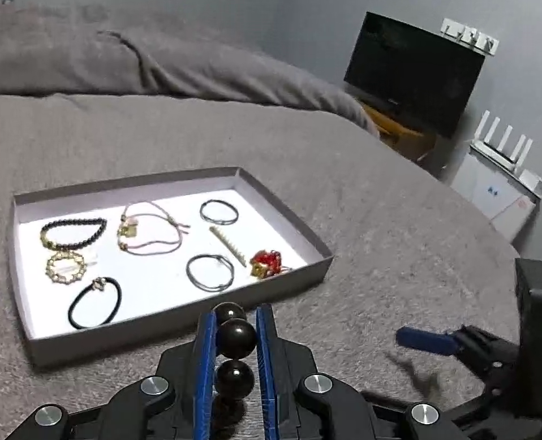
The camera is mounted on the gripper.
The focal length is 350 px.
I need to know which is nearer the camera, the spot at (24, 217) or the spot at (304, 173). the spot at (24, 217)
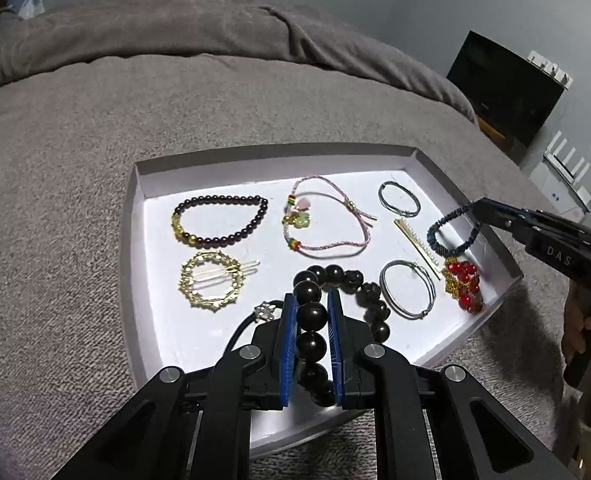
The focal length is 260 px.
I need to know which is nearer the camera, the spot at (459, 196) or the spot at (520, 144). the spot at (459, 196)
